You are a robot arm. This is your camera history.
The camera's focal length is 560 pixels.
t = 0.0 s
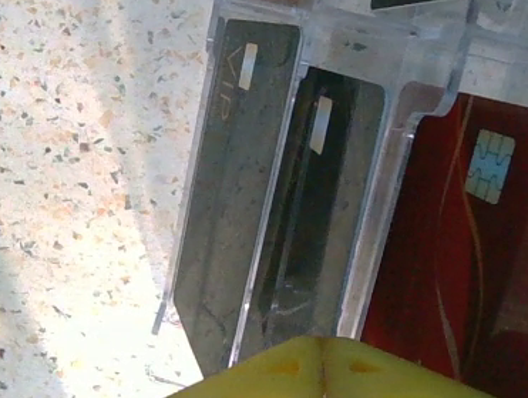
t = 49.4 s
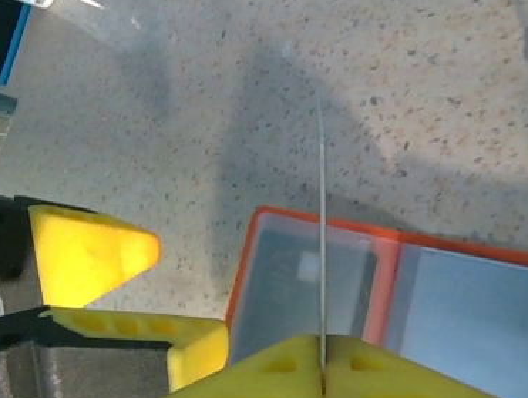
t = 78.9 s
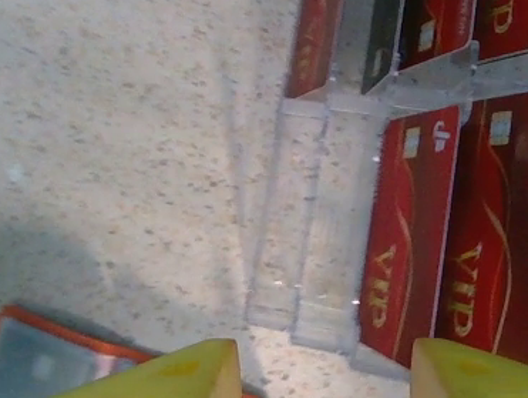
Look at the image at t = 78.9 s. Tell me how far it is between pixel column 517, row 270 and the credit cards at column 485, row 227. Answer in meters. Roughly 0.019 metres.
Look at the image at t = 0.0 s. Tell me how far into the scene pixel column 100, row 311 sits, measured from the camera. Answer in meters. Estimated at 0.185 metres.
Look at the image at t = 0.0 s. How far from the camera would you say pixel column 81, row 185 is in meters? Its depth is about 0.176 metres.
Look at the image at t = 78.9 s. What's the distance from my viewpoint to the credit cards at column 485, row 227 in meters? About 0.171 metres.
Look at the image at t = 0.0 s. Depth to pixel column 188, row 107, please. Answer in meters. Estimated at 0.165 metres.
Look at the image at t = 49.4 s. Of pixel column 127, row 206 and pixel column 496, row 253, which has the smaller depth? The closer one is pixel column 496, row 253.
